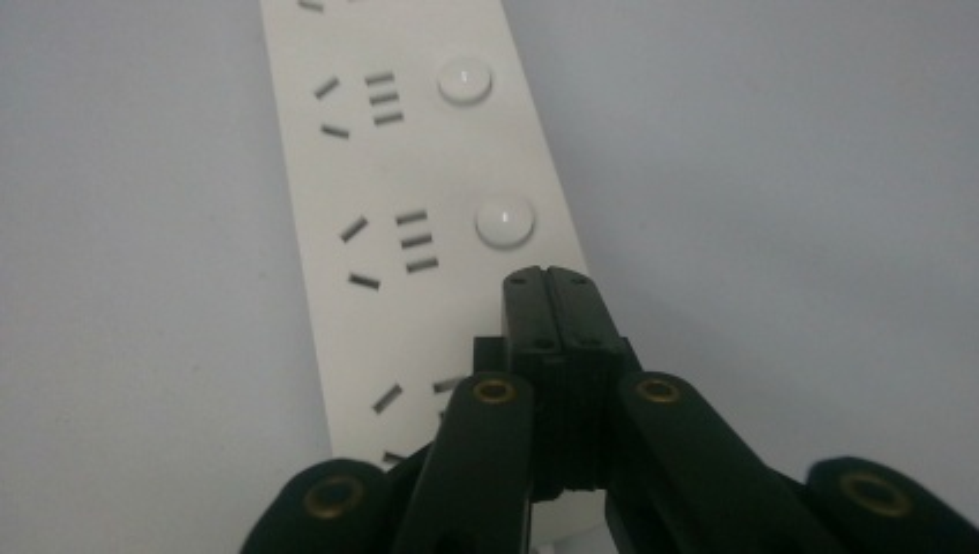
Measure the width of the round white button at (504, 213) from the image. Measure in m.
Approximately 0.014 m.
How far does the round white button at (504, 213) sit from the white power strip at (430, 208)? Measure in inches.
Approximately 0.7 in.
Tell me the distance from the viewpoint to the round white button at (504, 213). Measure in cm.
Approximately 12.1 cm.
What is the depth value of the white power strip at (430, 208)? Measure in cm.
Approximately 12.3 cm.
